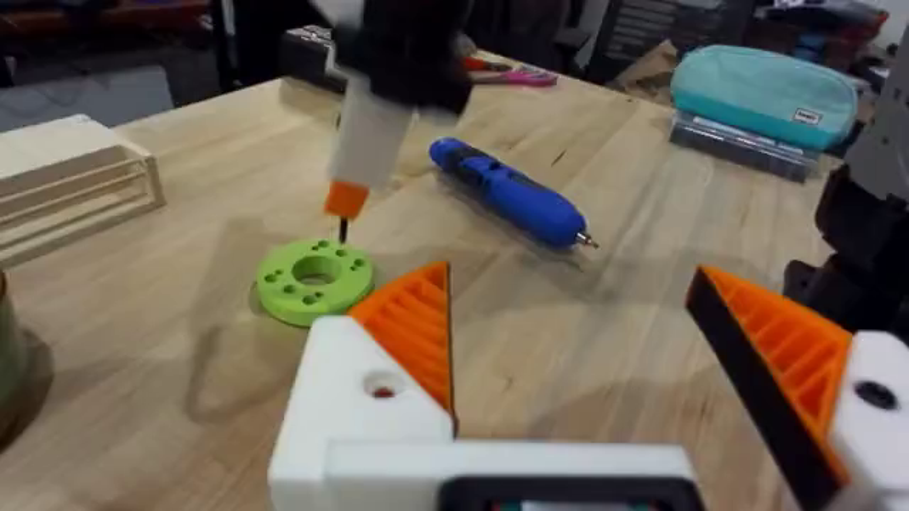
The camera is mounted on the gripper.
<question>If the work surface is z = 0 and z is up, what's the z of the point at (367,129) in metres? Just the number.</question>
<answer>0.175</answer>
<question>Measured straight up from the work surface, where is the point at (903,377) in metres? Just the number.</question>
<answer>0.223</answer>
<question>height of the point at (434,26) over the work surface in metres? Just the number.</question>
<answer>0.223</answer>
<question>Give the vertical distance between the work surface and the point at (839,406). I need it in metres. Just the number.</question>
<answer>0.221</answer>
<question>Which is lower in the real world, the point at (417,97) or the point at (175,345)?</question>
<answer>point at (175,345)</answer>
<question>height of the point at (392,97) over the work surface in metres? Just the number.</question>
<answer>0.192</answer>
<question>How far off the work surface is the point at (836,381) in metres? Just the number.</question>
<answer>0.220</answer>
